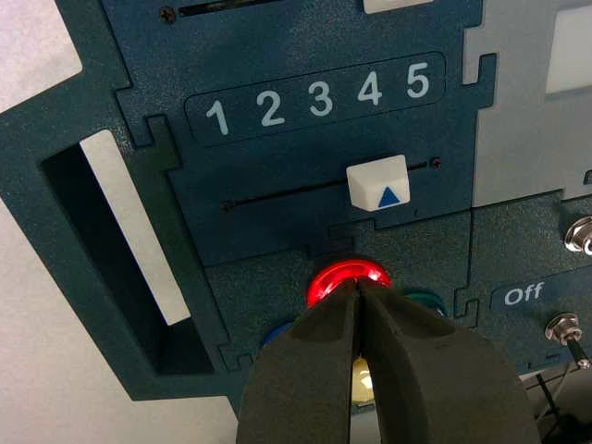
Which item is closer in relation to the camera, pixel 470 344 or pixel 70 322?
pixel 470 344

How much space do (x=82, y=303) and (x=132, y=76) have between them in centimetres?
8.1

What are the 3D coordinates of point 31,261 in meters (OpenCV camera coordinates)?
(-0.144, 0.022, 0.230)

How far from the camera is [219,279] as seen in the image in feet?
0.473

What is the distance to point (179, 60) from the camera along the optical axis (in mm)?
107

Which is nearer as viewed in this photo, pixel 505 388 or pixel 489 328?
pixel 505 388

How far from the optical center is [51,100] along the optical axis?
109 millimetres

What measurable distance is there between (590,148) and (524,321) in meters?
0.083

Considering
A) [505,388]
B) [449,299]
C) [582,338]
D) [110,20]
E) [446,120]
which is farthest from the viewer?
[582,338]

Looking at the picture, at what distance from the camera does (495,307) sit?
0.552 feet

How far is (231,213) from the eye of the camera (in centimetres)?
13.1

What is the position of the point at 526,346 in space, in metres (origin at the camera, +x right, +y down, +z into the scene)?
(0.112, 0.061, 0.185)

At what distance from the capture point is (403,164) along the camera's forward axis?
120mm

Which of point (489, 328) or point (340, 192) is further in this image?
point (489, 328)

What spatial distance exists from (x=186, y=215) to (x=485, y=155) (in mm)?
101

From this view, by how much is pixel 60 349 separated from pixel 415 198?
24.5 cm

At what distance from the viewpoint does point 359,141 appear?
0.123 metres

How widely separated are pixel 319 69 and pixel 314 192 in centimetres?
3.8

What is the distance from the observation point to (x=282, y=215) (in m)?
0.134

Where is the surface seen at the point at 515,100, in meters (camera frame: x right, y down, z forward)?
(0.071, -0.039, 0.122)

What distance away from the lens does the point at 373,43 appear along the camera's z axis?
0.109 meters

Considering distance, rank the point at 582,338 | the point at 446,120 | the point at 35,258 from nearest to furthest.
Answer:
the point at 446,120
the point at 582,338
the point at 35,258
